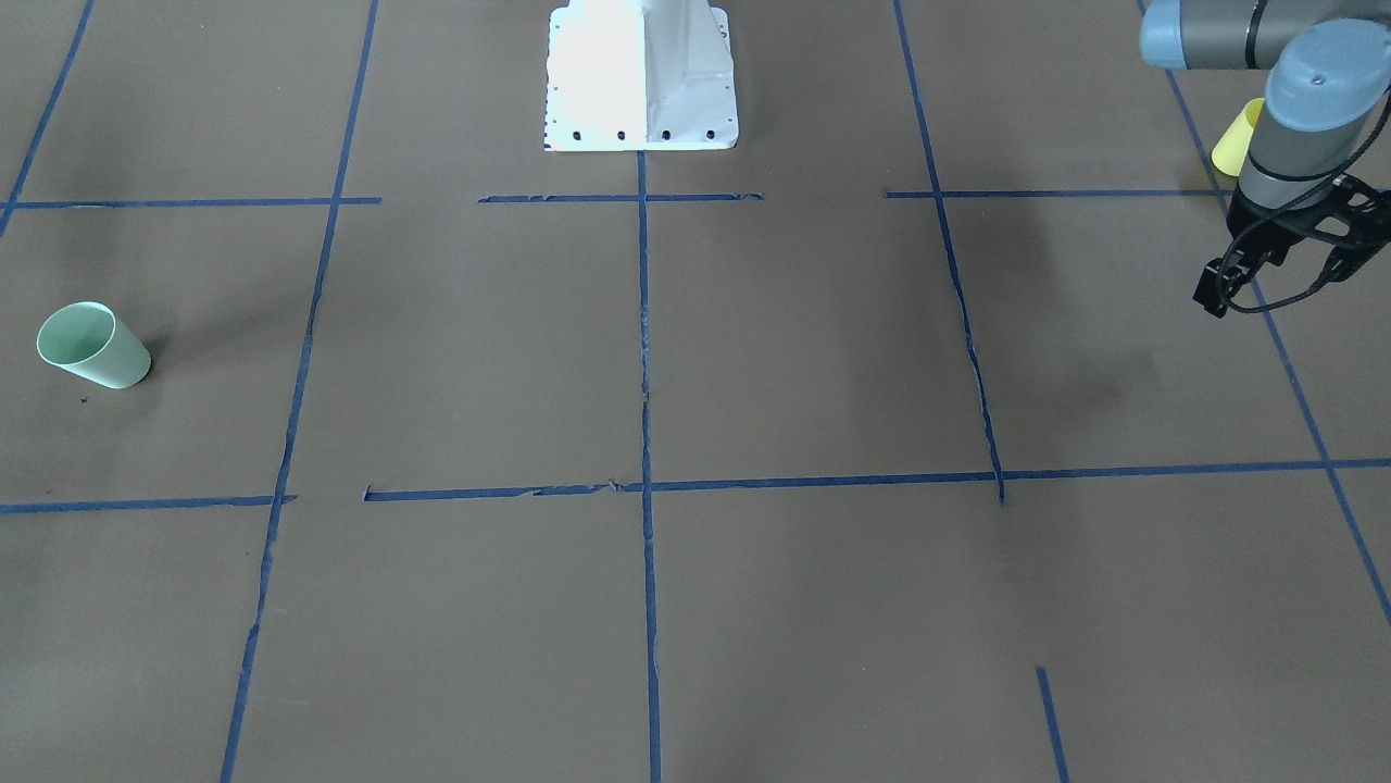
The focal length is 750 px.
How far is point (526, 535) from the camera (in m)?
0.809
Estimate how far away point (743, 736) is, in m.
0.738
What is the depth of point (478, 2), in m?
1.128
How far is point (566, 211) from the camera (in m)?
0.985
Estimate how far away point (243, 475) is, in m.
0.821
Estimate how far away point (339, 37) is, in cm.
108.5
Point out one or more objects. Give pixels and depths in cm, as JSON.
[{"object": "green plastic cup", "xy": [85, 338], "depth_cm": 83.3}]
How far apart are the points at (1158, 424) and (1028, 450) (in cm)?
16.6
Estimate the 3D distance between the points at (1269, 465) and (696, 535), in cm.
67.5
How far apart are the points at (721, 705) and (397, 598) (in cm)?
34.8
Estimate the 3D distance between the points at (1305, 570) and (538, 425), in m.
0.863
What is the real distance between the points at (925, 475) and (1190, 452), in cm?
32.1
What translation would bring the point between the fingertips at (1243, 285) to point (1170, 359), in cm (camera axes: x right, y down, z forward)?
-3.0, 7.9, 8.3
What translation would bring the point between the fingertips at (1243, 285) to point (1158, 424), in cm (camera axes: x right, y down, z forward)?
-6.7, 15.8, 4.6
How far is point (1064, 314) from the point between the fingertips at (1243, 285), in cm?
18.5
